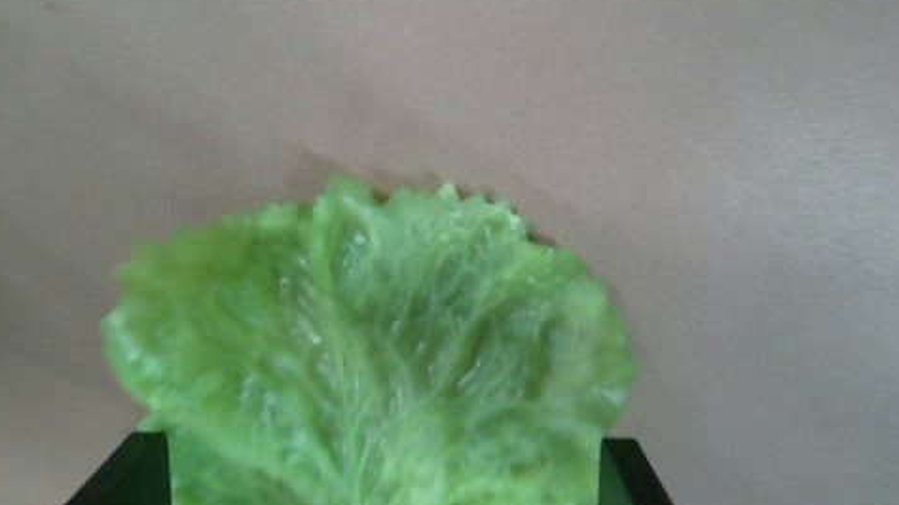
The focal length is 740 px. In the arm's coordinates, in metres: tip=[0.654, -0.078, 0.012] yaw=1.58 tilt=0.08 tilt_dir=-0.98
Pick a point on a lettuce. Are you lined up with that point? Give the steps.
Lettuce: at (382, 382)
Going straight down, the gripper lands at: (391, 454)
Offset right in the image ~ -0.002 m
Offset up in the image ~ 0.018 m
Image right, in the arm's axes = (cos(yaw), sin(yaw)) = (cos(1.58), sin(1.58)) = (-0.009, 1.000)
Image up, in the arm's axes = (-sin(yaw), cos(yaw)) = (-1.000, -0.009)
Move = offset right * image right + offset up * image up = -0.002 * (-0.009, 1.000) + 0.018 * (-1.000, -0.009) = (-0.018, -0.002) m
New position = tip + move = (0.654, -0.078) + (-0.018, -0.002) = (0.636, -0.080) m
Distance to move = sqrt((-0.018)**2 + (-0.002)**2) = 0.018 m
Lined up (within 0.02 m)? 0.018 < 0.02, so yes
